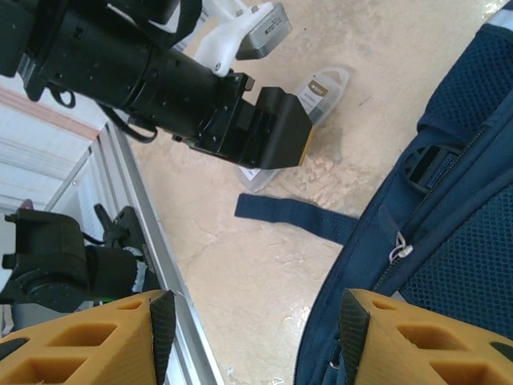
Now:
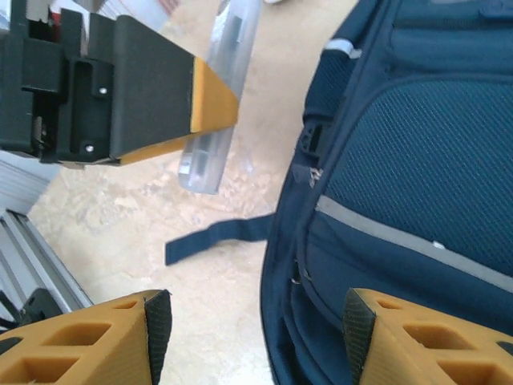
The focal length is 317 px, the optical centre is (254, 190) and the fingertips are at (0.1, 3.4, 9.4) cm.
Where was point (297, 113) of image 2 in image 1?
[416, 103]
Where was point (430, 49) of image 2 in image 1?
out of view
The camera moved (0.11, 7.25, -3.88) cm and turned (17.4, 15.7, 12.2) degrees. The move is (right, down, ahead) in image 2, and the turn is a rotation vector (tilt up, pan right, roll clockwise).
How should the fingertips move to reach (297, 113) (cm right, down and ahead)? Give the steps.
Same point in image 1: (416, 103)
Lens distortion: small
Corrected for the turn = (416, 103) rotated by (-17.4, -15.7, -12.2) degrees = (304, 185)
Disparity in y = 185 - 113 = 72 px
Pixels from centre = 185 - 190 = -5 px
Depth = (focal length * move down - pixels from centre * move ahead) / disparity = (317 * 7.25 - (-5) * (-3.88)) / 72 = (2298.25 - 19.4) / 72 = 2278.85 / 72 = 31.7 cm
Right of the camera = (x - centre x) * depth / focal length = (297 - 254) * 31.7 / 317 = 4.3 cm
Down from the camera = (y - centre y) * depth / focal length = (113 - 190) * 31.7 / 317 = -7.7 cm
Offset = (right, down, depth) - fingertips = (4.3, -7.7, 31.7) - (0.1, 3.4, 9.4) = (4.2, -11.1, 22.3) cm
Is that point where the fingertips would close? no
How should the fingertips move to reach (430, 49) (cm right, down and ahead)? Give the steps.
Same point in image 1: out of view, so can't triangulate
Depth ~ 20.3 cm
Right of the camera ~ 11.4 cm
Down from the camera ~ -9.2 cm
Offset = (right, down, depth) - fingertips = (11.4, -9.2, 20.3) - (0.1, 3.4, 9.4) = (11.3, -12.6, 10.9) cm
Is that point where the fingertips would close? no
